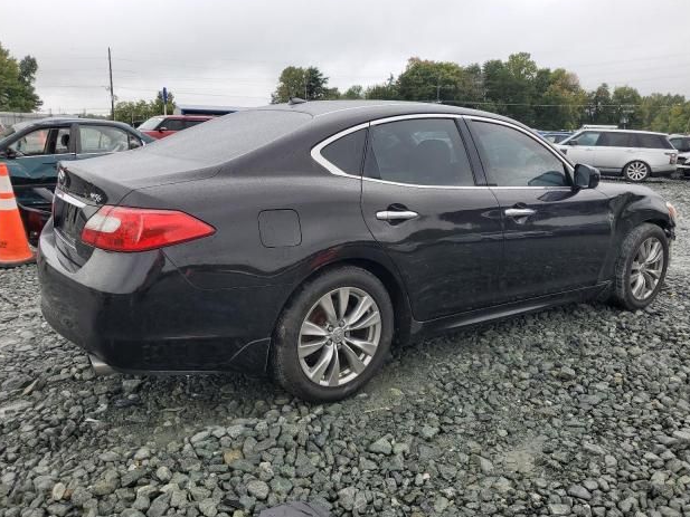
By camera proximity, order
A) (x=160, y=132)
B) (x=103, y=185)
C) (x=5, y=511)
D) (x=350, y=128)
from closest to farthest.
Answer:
1. (x=5, y=511)
2. (x=103, y=185)
3. (x=350, y=128)
4. (x=160, y=132)

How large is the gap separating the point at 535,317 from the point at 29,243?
5.12 meters

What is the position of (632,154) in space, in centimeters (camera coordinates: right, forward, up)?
(918, 1799, 332)

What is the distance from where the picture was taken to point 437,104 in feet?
11.9

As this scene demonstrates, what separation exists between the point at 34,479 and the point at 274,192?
157cm

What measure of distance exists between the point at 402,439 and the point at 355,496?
0.47 meters

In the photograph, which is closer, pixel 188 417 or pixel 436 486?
pixel 436 486

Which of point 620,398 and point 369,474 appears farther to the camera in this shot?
point 620,398

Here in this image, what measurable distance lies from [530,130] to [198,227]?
8.23 feet

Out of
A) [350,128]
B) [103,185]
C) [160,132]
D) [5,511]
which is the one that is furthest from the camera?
[160,132]

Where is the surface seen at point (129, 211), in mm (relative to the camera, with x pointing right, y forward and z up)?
(-917, 2401, 200)

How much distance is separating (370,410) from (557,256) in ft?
5.74

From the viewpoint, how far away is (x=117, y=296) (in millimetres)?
2353

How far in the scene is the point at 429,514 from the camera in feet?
7.29

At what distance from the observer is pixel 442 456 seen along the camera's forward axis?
2580 mm

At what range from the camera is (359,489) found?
2339 millimetres

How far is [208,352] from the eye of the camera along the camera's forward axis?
2540 millimetres

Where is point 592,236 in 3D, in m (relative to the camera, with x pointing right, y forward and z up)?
(1.76, 4.03, 0.16)

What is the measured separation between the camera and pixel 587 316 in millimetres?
4406

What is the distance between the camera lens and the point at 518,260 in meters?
3.56

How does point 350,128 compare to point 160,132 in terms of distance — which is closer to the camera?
point 350,128

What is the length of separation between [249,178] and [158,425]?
1.27 metres

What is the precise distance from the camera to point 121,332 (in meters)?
2.39
